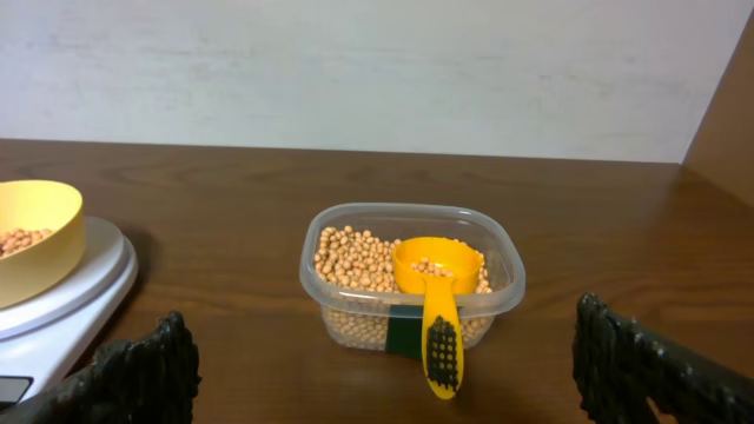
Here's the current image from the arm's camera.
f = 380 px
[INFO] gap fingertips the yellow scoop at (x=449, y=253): 23 cm
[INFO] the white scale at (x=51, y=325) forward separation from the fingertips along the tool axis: 14 cm
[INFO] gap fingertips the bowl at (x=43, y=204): 35 cm
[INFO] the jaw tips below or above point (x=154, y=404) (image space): above
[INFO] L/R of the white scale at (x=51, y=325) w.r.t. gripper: left
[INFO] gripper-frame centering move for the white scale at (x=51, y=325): 23 cm left; 11 cm down
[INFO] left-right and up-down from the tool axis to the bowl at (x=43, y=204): 28 cm left; 6 cm down
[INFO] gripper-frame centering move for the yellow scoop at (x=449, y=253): 6 cm right; 9 cm down
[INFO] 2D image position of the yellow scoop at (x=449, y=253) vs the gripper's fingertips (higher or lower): higher
